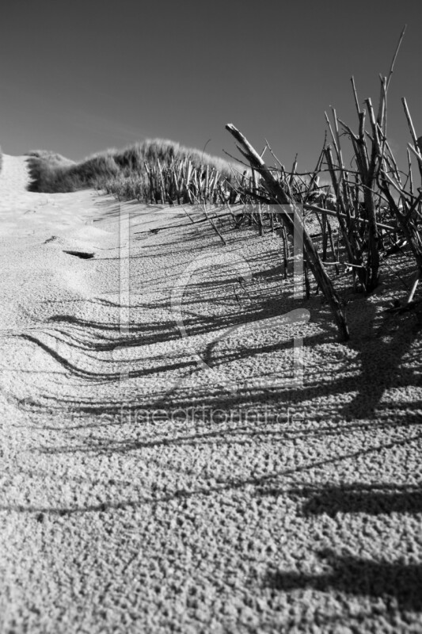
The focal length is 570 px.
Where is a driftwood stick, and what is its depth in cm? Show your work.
Position in the image: (292, 227)
Edge pixels: (232, 124), (347, 339)
Apparent size = sqrt((347 - 232)^2 + (339 - 124)^2) = 244 px
True size: about 50.0 cm
Distance from the camera = focal length * true size / apparent size = 570 * 50.0 / 244 = 116.8 cm
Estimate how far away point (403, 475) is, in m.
0.979
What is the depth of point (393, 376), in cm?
108.6
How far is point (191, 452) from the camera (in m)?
1.025
